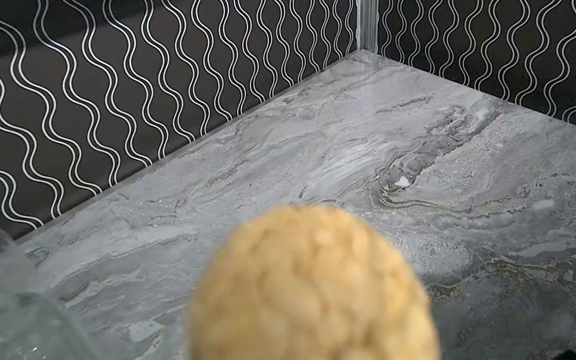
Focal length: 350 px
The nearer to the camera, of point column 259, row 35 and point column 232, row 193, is point column 232, row 193.
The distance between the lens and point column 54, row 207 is 0.555 meters.
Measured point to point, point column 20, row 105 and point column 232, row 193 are 0.292 meters apart.
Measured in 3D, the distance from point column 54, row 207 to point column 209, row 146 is 0.234 meters.
